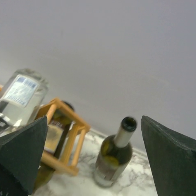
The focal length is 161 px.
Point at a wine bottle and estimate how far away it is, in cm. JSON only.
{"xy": [115, 157], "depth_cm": 33.8}
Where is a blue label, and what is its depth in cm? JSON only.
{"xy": [20, 89], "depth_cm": 32.4}
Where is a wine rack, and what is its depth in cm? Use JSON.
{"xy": [73, 138], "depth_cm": 39.4}
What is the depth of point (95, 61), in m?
0.41
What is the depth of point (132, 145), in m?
0.58
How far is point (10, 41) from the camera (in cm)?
47.9
